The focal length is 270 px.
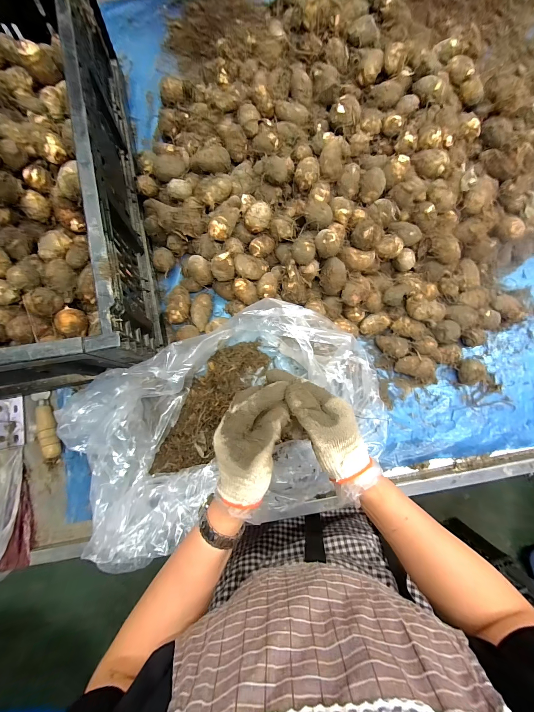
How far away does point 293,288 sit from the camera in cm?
42.8

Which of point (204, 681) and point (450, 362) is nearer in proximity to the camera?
point (204, 681)

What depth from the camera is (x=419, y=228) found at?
0.424 m

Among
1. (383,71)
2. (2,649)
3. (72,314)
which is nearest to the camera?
(72,314)

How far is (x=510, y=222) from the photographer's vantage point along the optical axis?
1.442 feet

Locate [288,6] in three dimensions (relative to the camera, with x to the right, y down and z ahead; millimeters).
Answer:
(39, -638, 497)

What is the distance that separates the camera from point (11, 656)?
122.8 cm

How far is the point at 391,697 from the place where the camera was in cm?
17.8

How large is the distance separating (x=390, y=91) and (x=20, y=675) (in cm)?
245.4

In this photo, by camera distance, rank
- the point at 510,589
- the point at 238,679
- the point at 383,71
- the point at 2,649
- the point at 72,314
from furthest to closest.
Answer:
the point at 2,649
the point at 383,71
the point at 72,314
the point at 510,589
the point at 238,679

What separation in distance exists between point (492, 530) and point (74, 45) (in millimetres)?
1834

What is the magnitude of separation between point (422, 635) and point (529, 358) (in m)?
0.476

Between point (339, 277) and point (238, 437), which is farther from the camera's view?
point (339, 277)

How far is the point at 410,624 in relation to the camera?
232mm

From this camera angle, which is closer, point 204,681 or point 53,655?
point 204,681

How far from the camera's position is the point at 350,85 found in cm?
47.0

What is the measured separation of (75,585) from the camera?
1286mm

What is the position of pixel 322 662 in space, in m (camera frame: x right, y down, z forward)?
(0.042, 0.233, 0.207)

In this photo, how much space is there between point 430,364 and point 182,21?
2.628ft

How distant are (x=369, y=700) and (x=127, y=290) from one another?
0.451 m

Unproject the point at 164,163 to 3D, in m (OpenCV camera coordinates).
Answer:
(-0.170, -0.319, 0.452)

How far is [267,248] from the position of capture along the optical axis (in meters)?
0.448

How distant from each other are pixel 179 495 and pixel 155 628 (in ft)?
0.490
